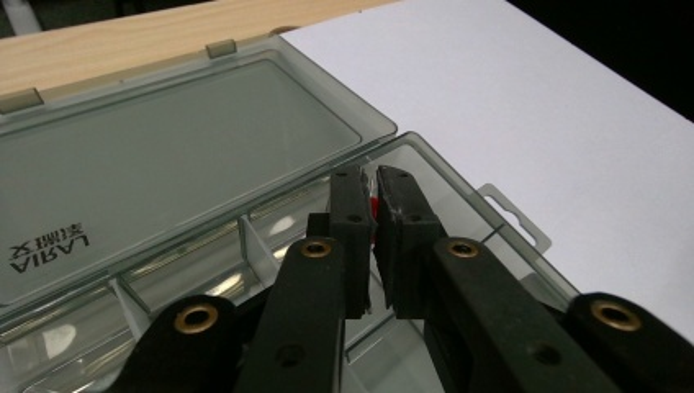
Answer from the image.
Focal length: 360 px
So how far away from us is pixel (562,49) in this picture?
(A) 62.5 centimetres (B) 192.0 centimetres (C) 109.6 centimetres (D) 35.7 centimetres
(D) 35.7 centimetres
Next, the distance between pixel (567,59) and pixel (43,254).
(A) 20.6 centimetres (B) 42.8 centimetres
(B) 42.8 centimetres
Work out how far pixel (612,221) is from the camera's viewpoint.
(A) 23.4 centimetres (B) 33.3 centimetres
(A) 23.4 centimetres
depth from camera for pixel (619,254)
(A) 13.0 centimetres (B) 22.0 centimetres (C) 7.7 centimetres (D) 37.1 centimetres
(B) 22.0 centimetres
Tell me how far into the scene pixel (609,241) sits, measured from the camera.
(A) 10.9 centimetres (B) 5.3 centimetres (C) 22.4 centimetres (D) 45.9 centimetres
(C) 22.4 centimetres
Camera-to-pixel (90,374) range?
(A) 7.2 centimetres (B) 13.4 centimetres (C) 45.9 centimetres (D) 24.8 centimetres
(B) 13.4 centimetres
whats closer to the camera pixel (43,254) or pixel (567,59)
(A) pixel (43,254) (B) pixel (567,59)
(A) pixel (43,254)
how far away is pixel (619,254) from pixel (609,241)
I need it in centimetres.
0.9 centimetres
